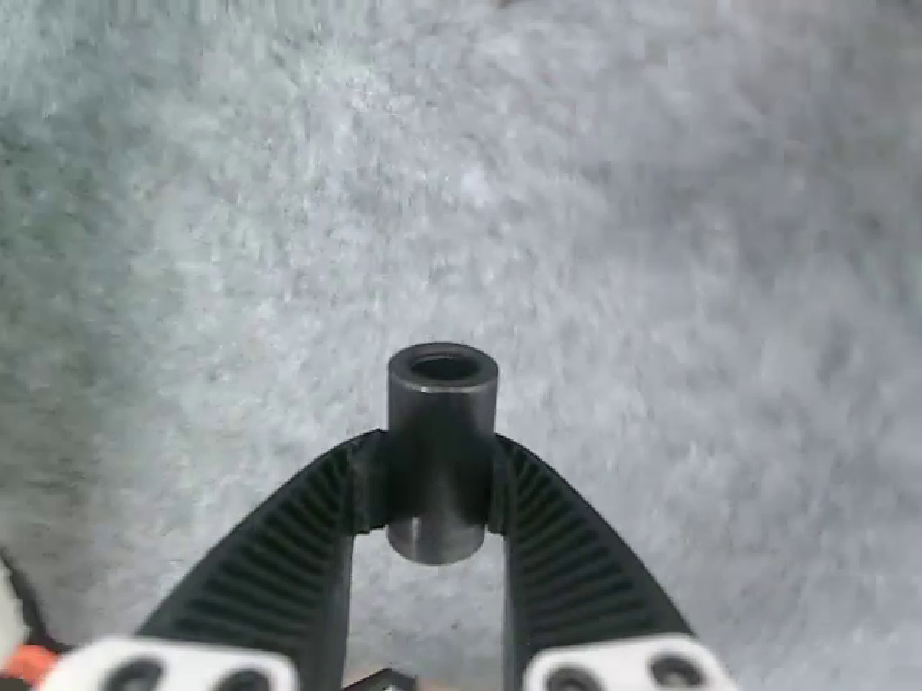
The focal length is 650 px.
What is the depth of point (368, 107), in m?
0.192
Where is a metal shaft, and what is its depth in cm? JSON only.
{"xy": [442, 385], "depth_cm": 11.3}
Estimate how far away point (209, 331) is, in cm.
22.0
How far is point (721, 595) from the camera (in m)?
0.262
